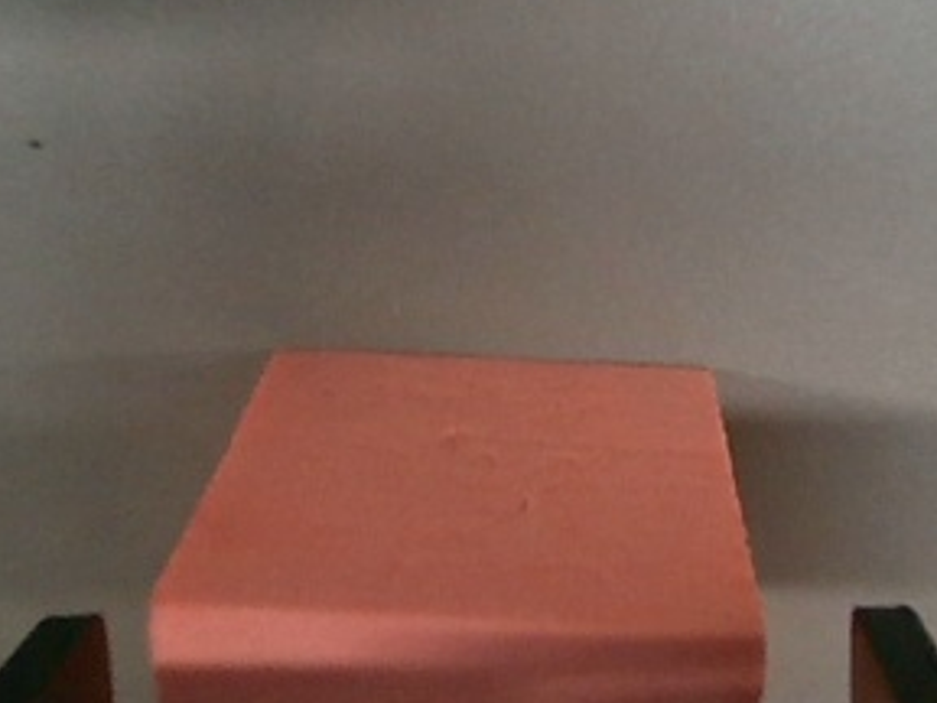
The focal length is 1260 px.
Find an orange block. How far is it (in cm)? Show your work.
Location: (463, 610)
Opposite edges: (154, 647), (762, 647)
Size in the image = 762 - 154 = 608 px
Actual size ~ 6.0 cm
Depth = focal length * actual size / size in the image = 1260 * 6.0 / 608 = 12.4 cm
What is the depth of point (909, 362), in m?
0.174
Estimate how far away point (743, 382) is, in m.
0.176
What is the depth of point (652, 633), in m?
0.122
